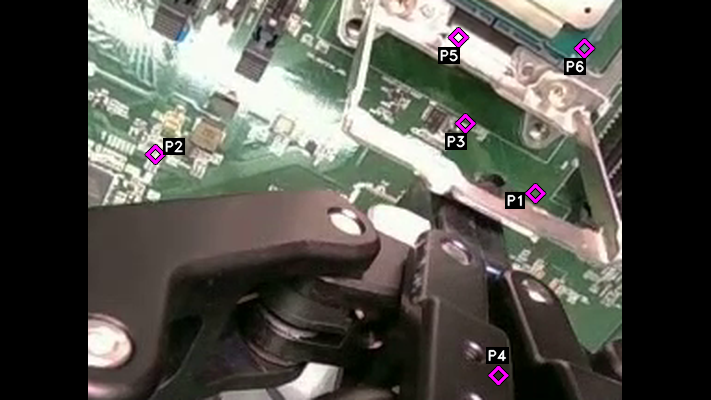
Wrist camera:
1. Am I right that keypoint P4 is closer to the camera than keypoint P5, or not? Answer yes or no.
yes
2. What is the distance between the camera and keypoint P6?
18 cm
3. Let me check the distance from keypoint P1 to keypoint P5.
5 cm
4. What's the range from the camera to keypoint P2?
20 cm
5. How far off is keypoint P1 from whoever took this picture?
21 cm
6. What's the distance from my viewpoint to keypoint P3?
20 cm
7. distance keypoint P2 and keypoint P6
12 cm
